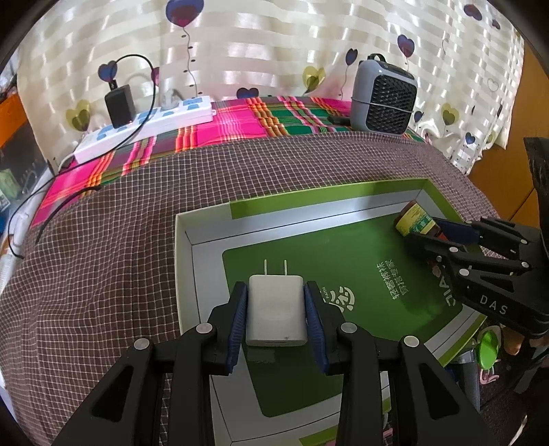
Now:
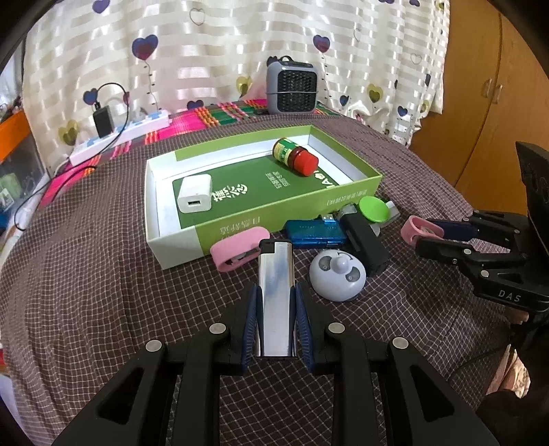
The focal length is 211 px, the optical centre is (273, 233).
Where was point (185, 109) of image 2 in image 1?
[234, 97]
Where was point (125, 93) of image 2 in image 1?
[154, 69]
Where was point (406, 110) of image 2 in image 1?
[473, 139]
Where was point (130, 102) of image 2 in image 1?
[160, 82]
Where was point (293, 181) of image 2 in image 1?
[412, 284]
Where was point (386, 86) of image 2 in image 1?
[462, 110]
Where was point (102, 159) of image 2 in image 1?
[114, 161]
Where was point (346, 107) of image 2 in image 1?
[417, 124]
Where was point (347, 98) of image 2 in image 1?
[421, 114]
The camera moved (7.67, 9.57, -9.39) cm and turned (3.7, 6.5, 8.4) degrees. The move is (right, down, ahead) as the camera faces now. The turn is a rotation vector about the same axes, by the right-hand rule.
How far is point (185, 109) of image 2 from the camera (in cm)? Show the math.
In image 1: (234, 97)
Lens distortion: too large to triangulate
Depth ≈ 45.6 cm
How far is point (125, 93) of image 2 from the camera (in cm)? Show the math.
In image 1: (154, 69)
Lens distortion: too large to triangulate
Depth ≈ 33.0 cm
